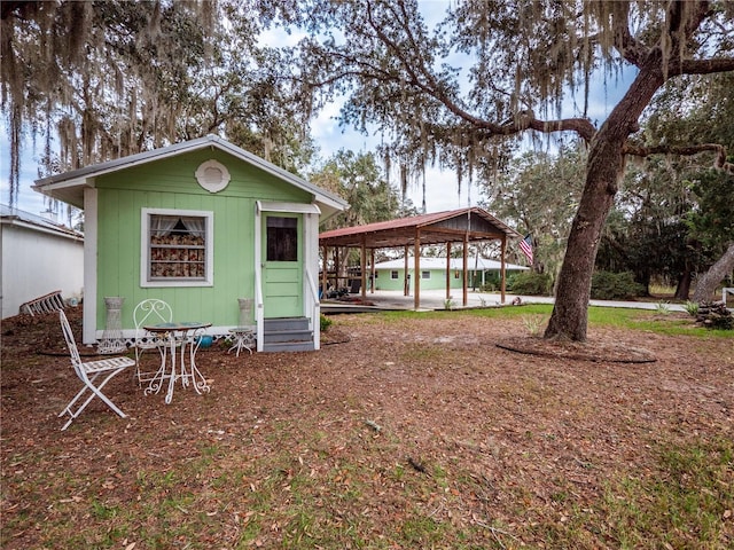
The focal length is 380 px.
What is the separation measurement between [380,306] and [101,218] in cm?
917

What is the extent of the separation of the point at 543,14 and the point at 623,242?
676 inches

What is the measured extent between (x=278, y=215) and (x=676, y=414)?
5.99 meters

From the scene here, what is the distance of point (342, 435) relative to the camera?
3.16m

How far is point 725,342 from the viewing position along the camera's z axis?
729 cm

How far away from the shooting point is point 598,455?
2.94 m

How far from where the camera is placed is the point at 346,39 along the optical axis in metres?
7.23

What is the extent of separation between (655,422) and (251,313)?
5.59m

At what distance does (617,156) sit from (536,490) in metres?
5.92

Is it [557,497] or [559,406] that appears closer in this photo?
[557,497]

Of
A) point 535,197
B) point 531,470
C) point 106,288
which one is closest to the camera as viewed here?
point 531,470

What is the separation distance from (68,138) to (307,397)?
25.5ft

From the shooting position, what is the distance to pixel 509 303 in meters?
15.7

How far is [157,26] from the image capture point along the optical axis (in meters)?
4.52

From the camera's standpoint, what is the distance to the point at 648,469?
2.78 metres

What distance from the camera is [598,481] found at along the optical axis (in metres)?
2.62

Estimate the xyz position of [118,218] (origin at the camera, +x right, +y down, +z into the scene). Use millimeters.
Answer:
(-3830, -876, 5809)

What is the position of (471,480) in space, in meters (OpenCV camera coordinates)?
(0.72, 1.41, 2.58)

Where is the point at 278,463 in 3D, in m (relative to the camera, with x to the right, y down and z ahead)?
(-0.64, 1.36, 2.72)

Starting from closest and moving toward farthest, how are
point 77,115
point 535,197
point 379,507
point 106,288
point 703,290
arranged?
point 379,507
point 106,288
point 77,115
point 703,290
point 535,197

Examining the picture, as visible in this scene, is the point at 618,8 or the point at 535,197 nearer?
the point at 618,8

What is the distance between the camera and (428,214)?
14.3 meters

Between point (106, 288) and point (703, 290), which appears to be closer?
point (106, 288)
